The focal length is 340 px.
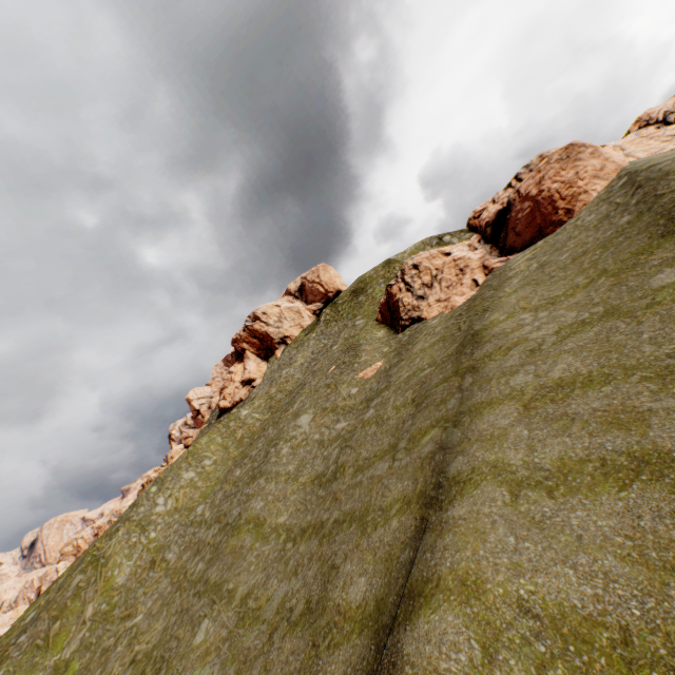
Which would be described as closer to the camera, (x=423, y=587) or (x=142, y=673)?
(x=423, y=587)

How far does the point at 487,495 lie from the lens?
809cm

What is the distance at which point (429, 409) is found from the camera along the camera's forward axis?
14688 mm

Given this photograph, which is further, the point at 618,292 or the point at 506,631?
the point at 618,292

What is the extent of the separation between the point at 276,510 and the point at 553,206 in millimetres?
26731

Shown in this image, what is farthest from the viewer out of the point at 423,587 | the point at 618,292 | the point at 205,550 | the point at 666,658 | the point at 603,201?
the point at 205,550

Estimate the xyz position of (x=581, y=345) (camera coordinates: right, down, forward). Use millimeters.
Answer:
(7873, 255, 10883)

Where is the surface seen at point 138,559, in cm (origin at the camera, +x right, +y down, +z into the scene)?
(-1480, 1653, 2512)

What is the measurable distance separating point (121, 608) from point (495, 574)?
85.9 feet

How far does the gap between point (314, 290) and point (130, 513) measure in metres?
47.8

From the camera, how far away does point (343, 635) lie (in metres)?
8.73

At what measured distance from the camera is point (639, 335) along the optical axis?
9516mm

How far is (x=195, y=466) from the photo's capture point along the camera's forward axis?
110 feet

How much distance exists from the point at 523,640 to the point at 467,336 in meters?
13.4

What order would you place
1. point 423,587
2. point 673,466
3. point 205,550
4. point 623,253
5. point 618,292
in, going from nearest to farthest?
point 673,466 → point 423,587 → point 618,292 → point 623,253 → point 205,550

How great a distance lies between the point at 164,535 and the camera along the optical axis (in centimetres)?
2670

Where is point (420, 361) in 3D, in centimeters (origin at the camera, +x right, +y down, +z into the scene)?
(535, 153, 2183)

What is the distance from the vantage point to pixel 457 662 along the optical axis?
5324mm

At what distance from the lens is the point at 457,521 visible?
26.6ft

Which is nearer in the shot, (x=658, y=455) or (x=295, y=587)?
(x=658, y=455)

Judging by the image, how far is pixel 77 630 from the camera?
70.6 feet

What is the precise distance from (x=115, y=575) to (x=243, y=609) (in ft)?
56.5

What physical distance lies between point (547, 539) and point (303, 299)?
6566cm
